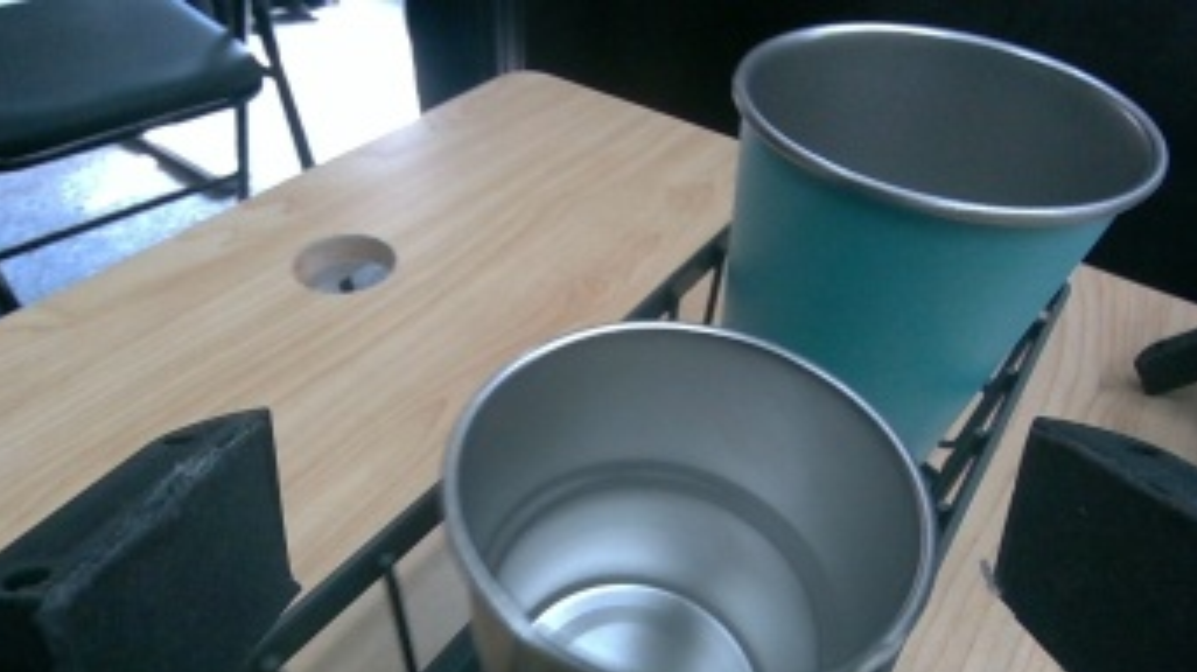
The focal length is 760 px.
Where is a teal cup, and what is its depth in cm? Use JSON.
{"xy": [932, 225], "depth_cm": 13.4}
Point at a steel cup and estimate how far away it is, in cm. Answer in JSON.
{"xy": [687, 561], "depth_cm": 18.9}
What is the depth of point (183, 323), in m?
0.34
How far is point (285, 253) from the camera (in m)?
0.38
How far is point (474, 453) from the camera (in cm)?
13.3
